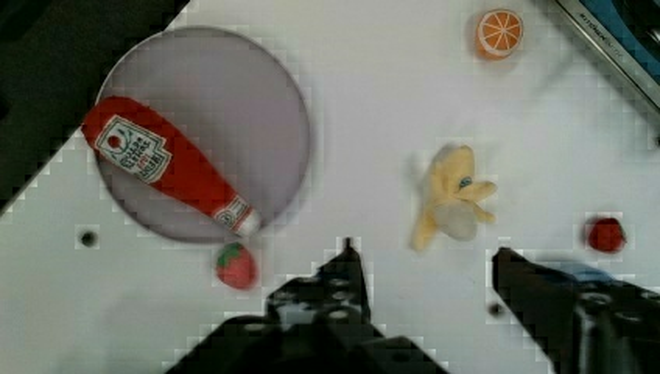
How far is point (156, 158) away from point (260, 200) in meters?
0.124

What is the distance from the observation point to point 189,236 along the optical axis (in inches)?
22.11

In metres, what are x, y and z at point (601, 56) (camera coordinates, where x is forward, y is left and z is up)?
(0.567, -0.311, 0.147)

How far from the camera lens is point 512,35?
1.823 feet

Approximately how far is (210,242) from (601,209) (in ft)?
1.520

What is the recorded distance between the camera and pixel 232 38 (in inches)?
21.92

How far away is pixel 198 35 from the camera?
552 millimetres

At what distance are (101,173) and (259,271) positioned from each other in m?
0.216

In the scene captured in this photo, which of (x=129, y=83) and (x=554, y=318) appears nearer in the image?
(x=554, y=318)

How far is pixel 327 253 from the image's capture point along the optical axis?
0.564 metres

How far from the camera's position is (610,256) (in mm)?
574

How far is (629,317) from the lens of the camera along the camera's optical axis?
0.365ft

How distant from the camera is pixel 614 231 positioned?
22.30 inches

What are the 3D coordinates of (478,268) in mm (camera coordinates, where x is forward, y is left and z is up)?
(568, -167, -103)

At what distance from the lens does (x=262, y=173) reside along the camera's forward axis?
56.5 cm

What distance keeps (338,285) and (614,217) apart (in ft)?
1.801

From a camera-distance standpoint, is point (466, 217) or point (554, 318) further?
point (466, 217)

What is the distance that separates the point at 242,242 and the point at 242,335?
477mm

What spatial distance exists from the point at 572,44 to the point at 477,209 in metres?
0.224

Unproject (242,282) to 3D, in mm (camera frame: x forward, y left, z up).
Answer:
(555, 110, -116)

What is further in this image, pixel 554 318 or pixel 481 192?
pixel 481 192
